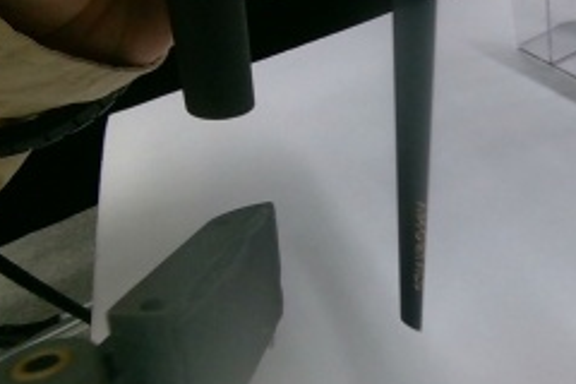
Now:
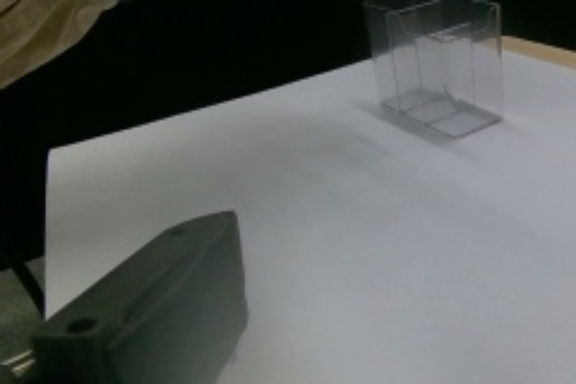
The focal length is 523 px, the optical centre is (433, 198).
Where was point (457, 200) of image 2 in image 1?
out of view
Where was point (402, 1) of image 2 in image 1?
out of view
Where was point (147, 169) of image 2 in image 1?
[218, 148]
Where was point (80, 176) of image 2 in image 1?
[141, 156]
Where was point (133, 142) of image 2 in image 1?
hidden
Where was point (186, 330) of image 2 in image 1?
on the gripper
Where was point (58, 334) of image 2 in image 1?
on the gripper
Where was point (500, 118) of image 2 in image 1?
out of view
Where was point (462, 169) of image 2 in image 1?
out of view
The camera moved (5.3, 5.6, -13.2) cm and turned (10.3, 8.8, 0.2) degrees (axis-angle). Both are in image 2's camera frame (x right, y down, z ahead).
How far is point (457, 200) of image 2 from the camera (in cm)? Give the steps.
Same point in image 1: out of view, so can't triangulate
Depth ≈ 36.6 cm
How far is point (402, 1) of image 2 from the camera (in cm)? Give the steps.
Same point in image 1: out of view, so can't triangulate
Depth ≈ 48.7 cm
